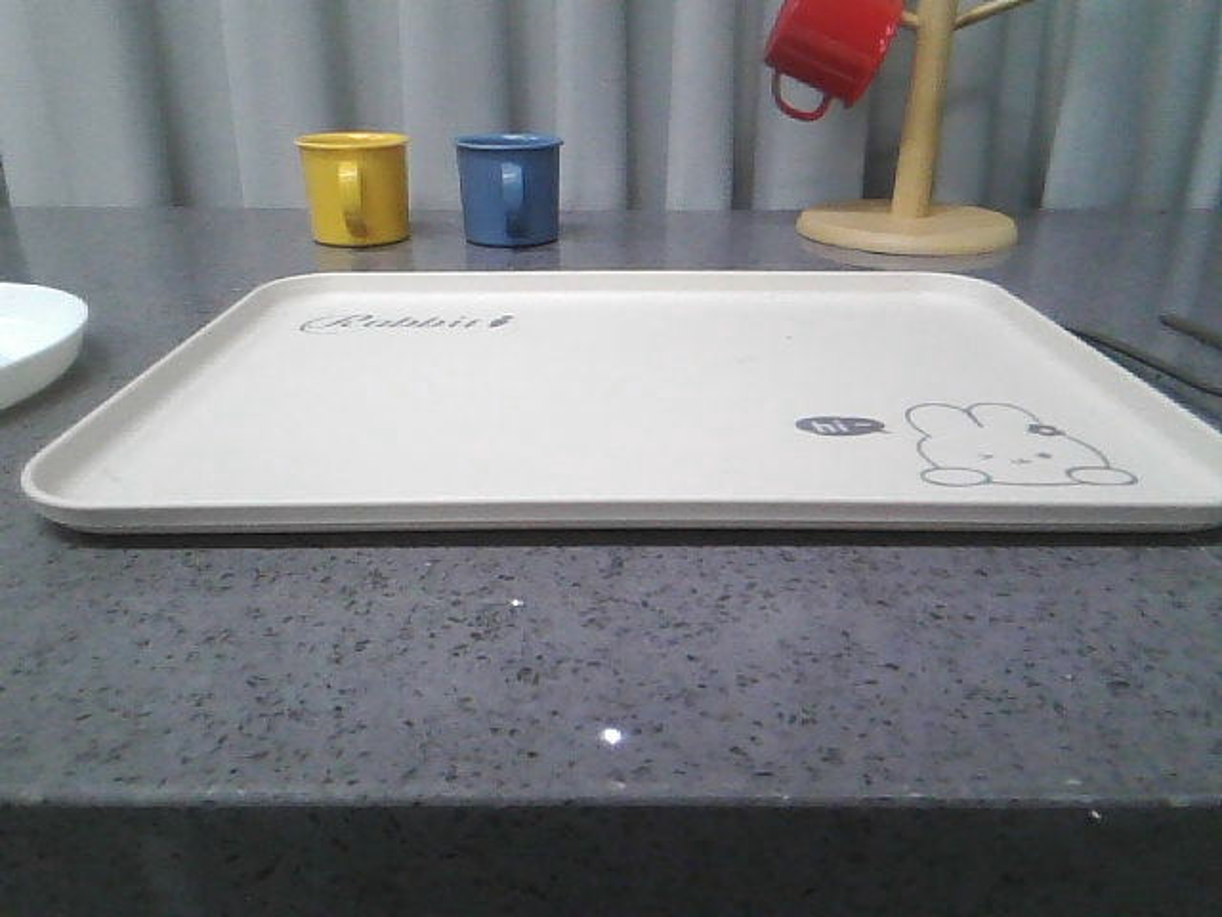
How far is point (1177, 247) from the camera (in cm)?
78.9
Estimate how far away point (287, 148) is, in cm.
75.5
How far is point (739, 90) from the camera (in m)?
0.802
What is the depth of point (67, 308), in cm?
44.3
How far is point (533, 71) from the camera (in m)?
0.800
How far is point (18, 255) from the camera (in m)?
0.855
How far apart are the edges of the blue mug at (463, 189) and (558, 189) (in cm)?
6.4
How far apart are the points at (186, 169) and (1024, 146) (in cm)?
73.1
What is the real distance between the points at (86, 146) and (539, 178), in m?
0.401
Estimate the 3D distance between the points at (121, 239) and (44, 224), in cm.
6.3
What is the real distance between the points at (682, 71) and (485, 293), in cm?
33.5
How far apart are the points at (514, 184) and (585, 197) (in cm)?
17.2
